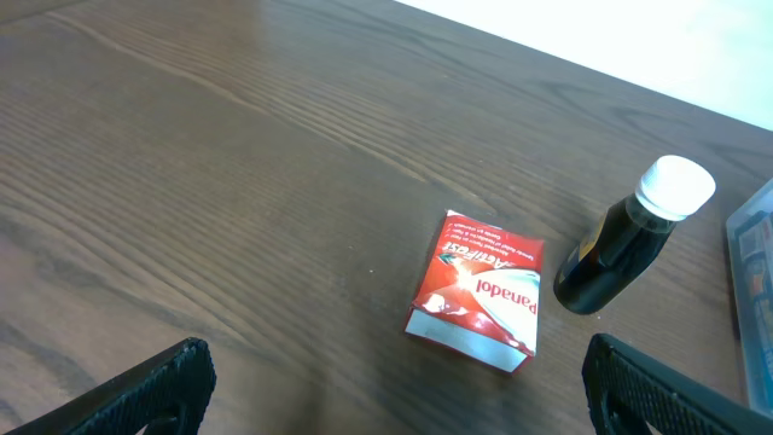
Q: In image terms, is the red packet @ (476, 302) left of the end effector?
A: no
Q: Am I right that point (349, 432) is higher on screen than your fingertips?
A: no
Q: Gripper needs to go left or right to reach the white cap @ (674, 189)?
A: right
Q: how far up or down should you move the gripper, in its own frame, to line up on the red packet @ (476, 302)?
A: down by 6.8 cm
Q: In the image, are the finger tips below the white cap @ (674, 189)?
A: yes
